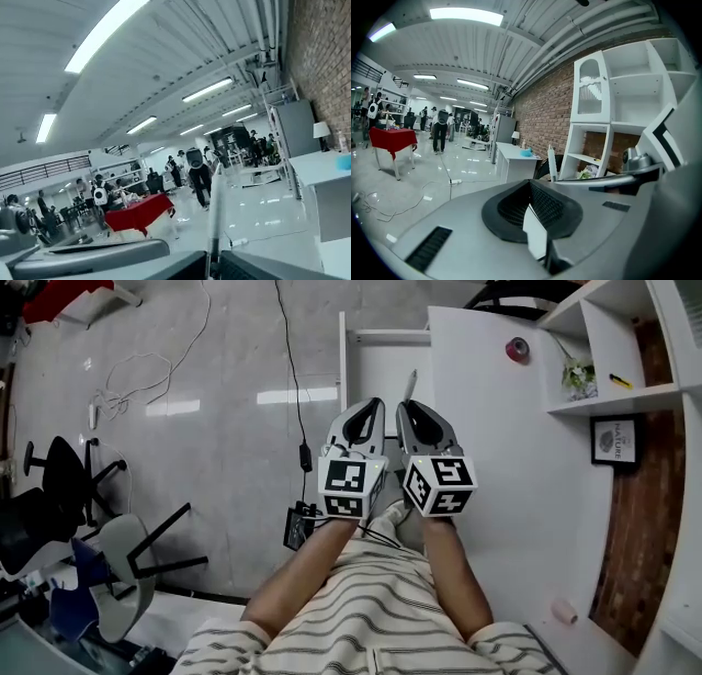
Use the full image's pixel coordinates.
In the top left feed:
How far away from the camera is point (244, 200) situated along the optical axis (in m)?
2.644

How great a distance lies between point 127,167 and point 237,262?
446.8cm

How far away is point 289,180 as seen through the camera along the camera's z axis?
2.179 meters

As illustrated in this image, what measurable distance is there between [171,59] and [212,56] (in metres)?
0.788

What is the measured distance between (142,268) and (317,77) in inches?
85.23

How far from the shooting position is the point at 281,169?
2.961m

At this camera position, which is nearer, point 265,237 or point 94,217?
point 265,237

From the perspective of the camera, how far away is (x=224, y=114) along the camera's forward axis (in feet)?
12.818

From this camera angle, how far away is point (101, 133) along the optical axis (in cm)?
477.5

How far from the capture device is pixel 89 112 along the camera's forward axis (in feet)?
11.316

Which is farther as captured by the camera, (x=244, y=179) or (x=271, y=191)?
(x=244, y=179)

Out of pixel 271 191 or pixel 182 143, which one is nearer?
pixel 271 191

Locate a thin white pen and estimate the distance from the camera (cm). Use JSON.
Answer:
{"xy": [213, 217], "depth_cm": 10.2}

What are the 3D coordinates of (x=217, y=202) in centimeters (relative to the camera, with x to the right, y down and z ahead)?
(3.1, 4.7, 10.6)

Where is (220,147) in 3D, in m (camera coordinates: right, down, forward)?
(1.182, 0.181, 3.981)

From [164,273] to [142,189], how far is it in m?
4.108

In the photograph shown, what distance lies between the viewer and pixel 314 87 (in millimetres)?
1469

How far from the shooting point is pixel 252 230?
1.535m
